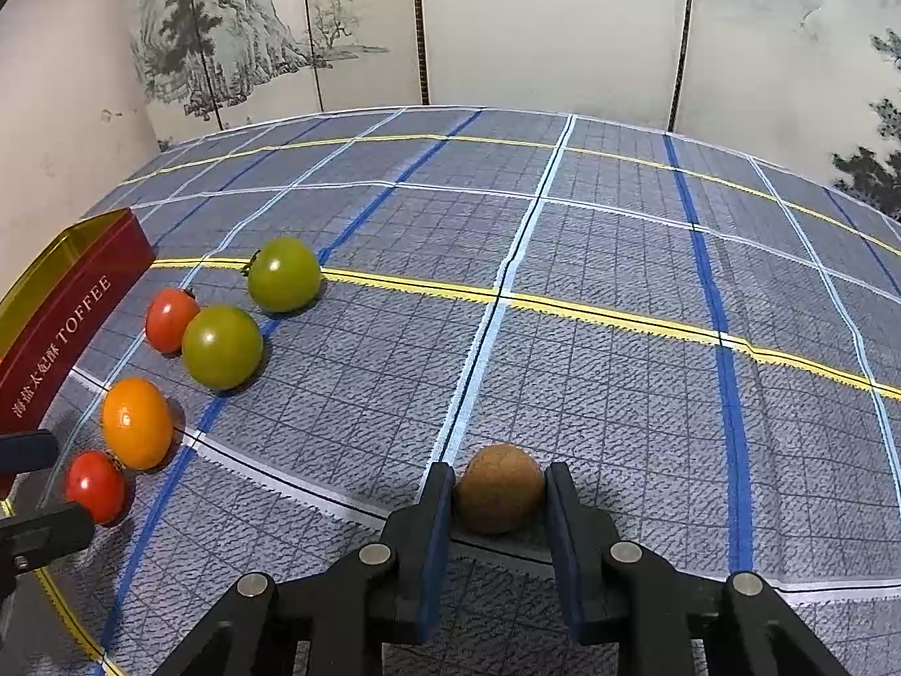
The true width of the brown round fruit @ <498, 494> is 2 centimeters.
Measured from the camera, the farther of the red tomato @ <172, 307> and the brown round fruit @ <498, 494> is the red tomato.
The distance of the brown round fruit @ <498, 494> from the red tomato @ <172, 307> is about 18 centimeters.
